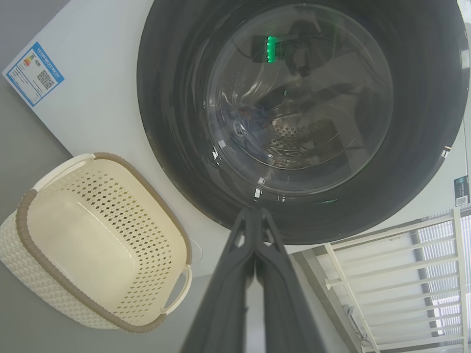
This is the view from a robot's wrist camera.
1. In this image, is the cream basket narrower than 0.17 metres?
no
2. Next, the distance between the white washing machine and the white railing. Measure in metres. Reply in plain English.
From the white washing machine to the white railing it is 1.813 metres.
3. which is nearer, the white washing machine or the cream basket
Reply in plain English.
Of the white washing machine and the cream basket, the one in front from the camera's view is the cream basket.
